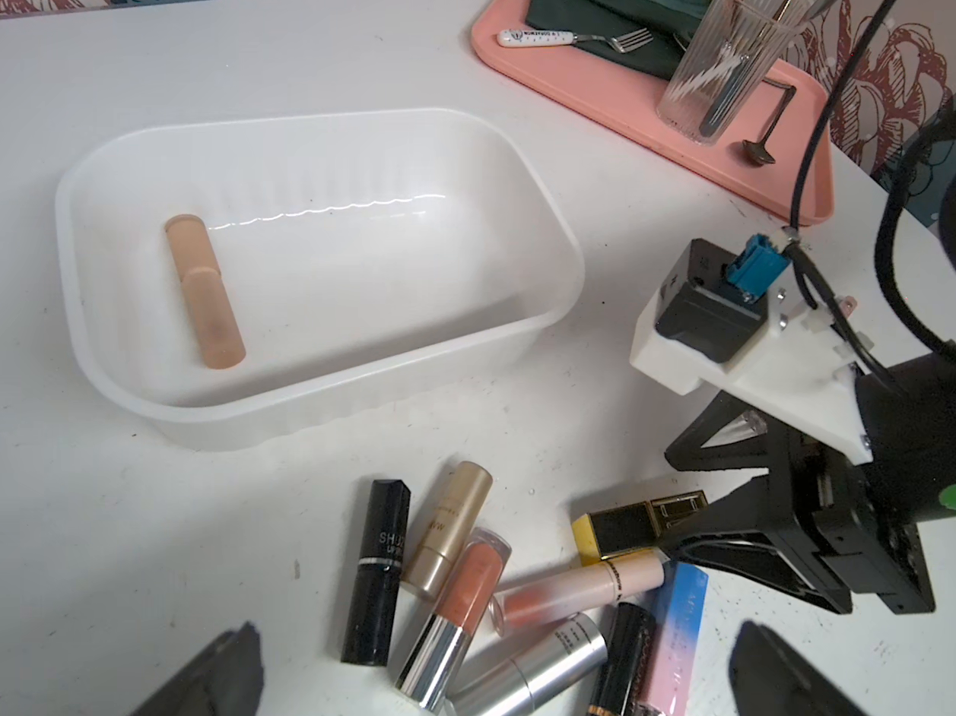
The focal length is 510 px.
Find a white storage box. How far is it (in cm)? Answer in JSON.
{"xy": [397, 250], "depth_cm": 34.4}
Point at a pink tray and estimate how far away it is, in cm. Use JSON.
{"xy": [615, 95], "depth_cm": 50.8}
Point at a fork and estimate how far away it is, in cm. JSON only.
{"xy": [630, 41], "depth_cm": 55.3}
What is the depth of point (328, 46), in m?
0.435
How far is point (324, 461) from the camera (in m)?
0.268
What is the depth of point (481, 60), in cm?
48.2
